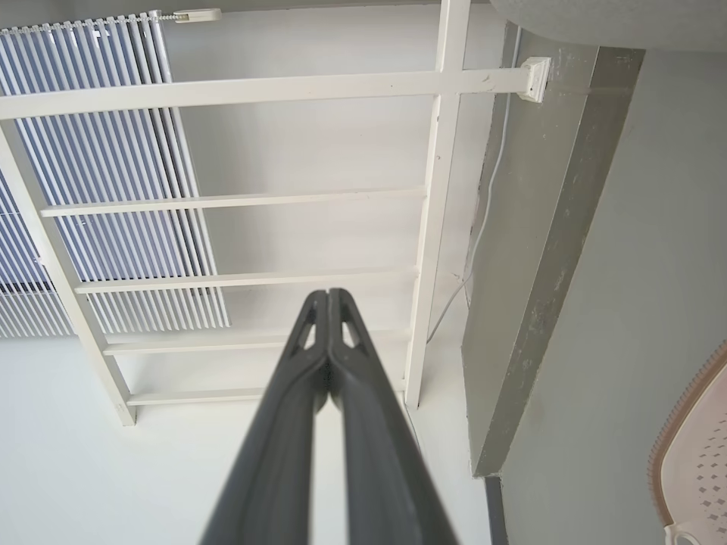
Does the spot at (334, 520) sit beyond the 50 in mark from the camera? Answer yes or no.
No.
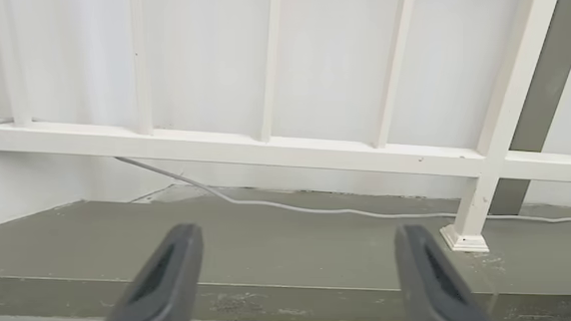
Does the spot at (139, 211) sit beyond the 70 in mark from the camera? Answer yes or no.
No.
